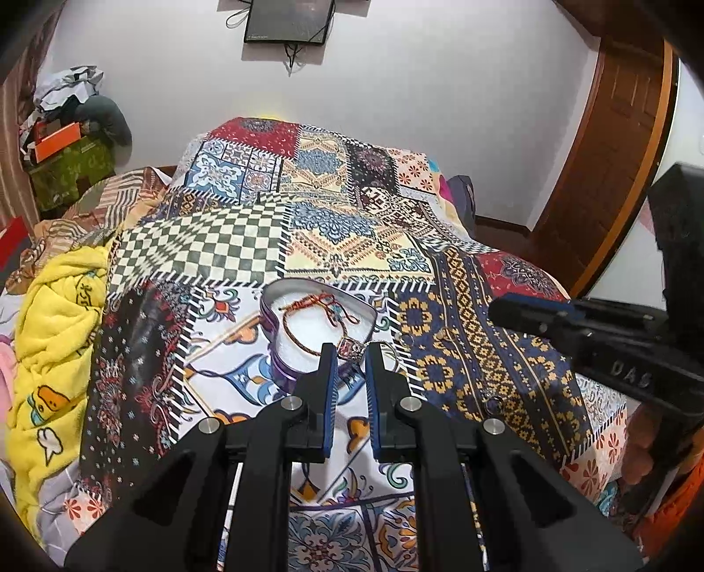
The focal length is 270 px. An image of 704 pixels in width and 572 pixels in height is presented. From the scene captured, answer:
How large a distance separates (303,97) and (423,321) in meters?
1.368

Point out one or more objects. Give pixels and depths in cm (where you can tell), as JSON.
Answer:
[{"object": "heart tin", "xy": [281, 368], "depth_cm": 18.3}, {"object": "small pendant", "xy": [350, 349]}]

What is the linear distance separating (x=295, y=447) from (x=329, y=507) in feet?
0.371

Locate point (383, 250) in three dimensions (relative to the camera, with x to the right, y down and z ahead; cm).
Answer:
(3.7, -4.0, 32.8)

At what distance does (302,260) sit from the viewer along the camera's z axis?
0.956 ft

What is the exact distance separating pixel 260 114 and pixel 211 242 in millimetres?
1283

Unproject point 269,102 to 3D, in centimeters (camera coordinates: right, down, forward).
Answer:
(-44.0, -94.5, 113.3)

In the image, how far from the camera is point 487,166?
157.1 centimetres

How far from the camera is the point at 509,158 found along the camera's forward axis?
5.008 feet

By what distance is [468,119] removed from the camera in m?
1.318

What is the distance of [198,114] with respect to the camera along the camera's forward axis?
106.7 centimetres

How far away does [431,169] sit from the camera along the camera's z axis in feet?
2.572

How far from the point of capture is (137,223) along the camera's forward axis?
0.398 metres

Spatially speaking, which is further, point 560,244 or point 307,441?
point 560,244

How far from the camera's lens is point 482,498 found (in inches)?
1.95

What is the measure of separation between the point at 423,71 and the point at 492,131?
609 mm

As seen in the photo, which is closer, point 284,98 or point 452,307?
point 452,307

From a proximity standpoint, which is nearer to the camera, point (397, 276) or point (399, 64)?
point (397, 276)
